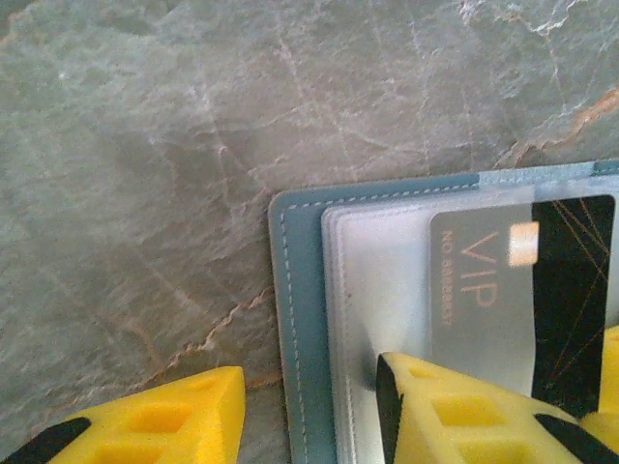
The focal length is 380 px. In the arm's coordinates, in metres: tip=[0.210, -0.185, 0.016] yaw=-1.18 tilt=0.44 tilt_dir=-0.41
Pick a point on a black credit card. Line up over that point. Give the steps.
Black credit card: at (571, 291)
Spot straight below the gripper: (306, 368)
Gap right in the picture ≈ 0.075 m
Gap up in the picture ≈ 0.014 m
Picture right, in the arm's axes = (cos(yaw), sin(yaw)) = (cos(-1.18), sin(-1.18)) = (0.381, -0.925)
Picture up, in the arm's axes = (-sin(yaw), cos(yaw)) = (0.925, 0.381)
Move = gap right · picture right + gap up · picture up = 0.075 · (0.381, -0.925) + 0.014 · (0.925, 0.381) = (0.042, -0.064) m
Target = tip + move = (0.210, -0.185) + (0.042, -0.064) = (0.252, -0.249) m
Length of the move = √(0.042² + (-0.064)²) = 0.077 m
Lined up already (within 0.02 m)? 0.077 ≥ 0.02, so no
